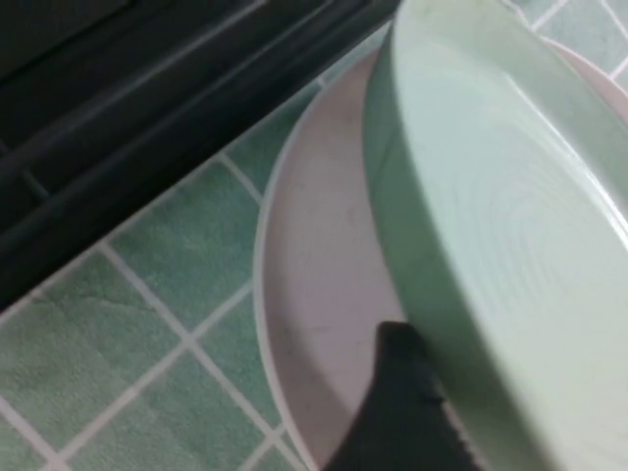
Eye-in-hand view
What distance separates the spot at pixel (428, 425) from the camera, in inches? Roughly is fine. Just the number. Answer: 3
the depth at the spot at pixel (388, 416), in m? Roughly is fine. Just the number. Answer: 0.08
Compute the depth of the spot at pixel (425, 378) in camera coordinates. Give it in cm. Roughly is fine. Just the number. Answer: 9
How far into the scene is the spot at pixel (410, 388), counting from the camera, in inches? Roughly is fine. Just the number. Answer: 3
